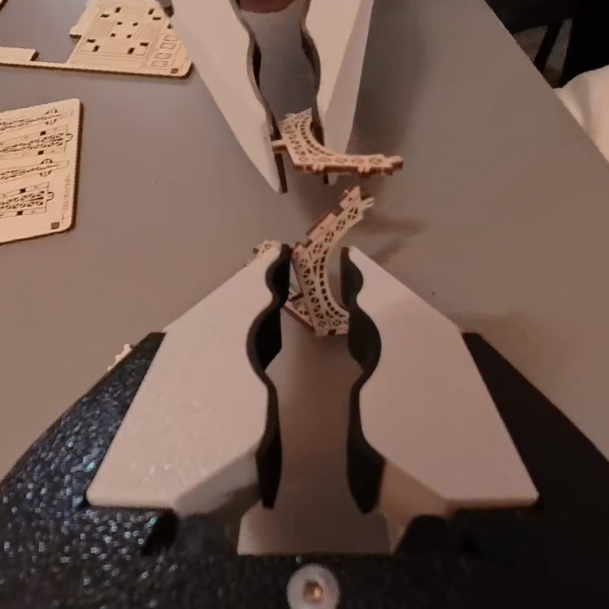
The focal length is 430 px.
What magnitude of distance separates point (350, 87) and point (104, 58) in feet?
0.642

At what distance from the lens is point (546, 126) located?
21.0cm

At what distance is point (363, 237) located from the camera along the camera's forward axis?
0.198 meters

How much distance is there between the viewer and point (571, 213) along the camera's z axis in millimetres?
190

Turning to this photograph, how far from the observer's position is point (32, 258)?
21.5 cm

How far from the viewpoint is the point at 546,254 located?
0.605ft

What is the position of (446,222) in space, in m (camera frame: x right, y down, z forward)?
(0.067, -0.038, 0.196)

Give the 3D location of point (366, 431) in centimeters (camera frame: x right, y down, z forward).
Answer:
(1.1, 2.2, 7.4)

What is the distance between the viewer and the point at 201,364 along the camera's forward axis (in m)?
0.088

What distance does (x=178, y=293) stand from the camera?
199 mm

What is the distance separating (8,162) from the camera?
0.780 feet

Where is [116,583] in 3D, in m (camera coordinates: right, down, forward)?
(-0.022, 0.033, 0.052)

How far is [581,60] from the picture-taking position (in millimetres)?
372

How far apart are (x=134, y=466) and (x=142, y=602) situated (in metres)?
0.022
